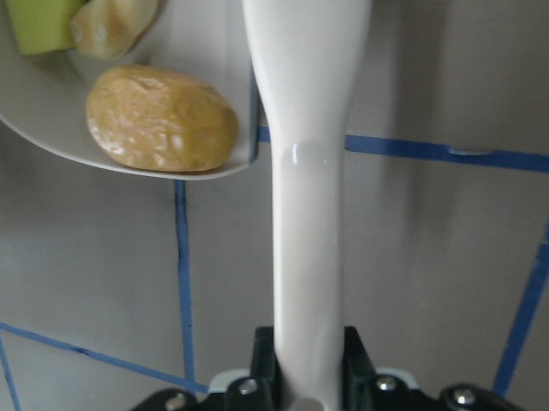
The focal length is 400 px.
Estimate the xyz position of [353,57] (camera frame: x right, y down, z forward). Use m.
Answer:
(0.027, -0.050, 0.135)

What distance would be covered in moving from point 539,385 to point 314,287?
22.6cm

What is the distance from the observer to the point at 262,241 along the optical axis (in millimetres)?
293

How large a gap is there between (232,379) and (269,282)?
0.616 feet

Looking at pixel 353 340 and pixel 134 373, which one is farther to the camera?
pixel 134 373

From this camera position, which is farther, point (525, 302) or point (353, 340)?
point (525, 302)

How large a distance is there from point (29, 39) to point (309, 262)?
0.216m

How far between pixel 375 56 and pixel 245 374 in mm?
179

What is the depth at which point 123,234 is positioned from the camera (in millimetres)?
334

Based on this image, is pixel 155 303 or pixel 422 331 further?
pixel 155 303

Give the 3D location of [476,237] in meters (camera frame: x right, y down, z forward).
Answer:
(0.122, 0.019, 0.241)

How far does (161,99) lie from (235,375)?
147mm

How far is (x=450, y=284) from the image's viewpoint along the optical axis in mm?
257

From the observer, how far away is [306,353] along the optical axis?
0.443 feet

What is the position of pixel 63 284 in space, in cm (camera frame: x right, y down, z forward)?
(-19.8, 7.5, 38.1)

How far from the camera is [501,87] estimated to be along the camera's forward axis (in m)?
0.207

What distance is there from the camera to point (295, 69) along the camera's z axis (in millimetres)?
133

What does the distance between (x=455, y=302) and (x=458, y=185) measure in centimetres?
8.1

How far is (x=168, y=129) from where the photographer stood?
0.211m

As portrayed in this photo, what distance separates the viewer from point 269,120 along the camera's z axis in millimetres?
141

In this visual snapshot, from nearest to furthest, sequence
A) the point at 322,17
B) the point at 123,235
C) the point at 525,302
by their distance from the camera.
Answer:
1. the point at 322,17
2. the point at 525,302
3. the point at 123,235

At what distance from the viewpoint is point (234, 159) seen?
256mm

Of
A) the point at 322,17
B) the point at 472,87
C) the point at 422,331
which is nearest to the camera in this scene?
the point at 322,17
